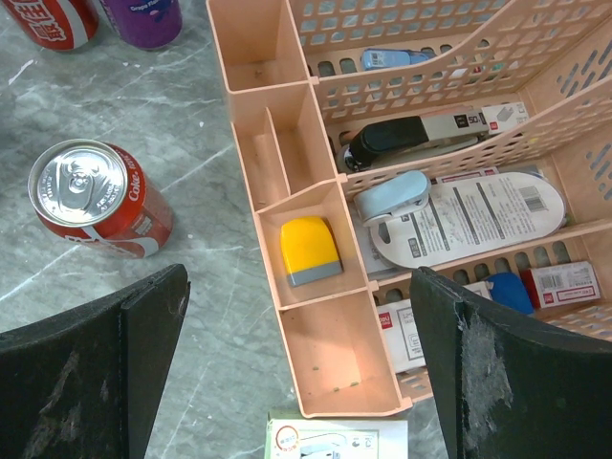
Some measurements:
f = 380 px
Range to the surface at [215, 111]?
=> 361 mm
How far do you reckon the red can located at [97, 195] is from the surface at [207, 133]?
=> 156 mm
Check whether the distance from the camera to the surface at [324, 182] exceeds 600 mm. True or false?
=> False
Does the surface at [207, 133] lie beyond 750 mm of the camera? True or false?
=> False
